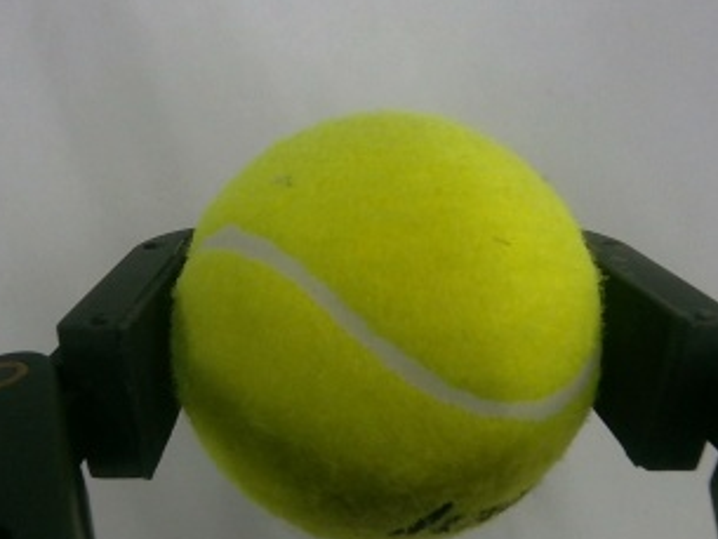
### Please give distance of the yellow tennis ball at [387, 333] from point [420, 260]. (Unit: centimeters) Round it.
1 cm

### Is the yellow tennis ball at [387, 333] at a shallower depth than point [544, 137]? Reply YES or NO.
YES

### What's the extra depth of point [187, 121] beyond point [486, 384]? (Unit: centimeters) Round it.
9 cm

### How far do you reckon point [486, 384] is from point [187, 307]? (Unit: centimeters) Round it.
4 cm

